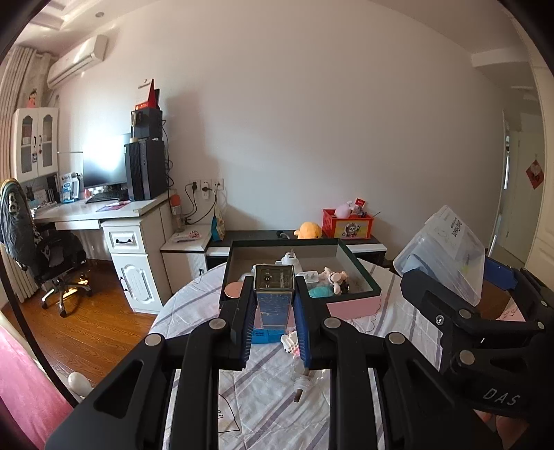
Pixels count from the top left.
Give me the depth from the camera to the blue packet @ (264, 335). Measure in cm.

29.6 cm.

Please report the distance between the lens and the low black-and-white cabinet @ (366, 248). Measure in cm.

130.0 cm.

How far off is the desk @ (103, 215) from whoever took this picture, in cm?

93.3 cm.

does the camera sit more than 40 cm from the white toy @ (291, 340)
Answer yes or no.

No.

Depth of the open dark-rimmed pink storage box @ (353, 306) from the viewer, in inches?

13.0 in.

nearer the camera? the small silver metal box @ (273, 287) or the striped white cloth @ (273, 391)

The small silver metal box.

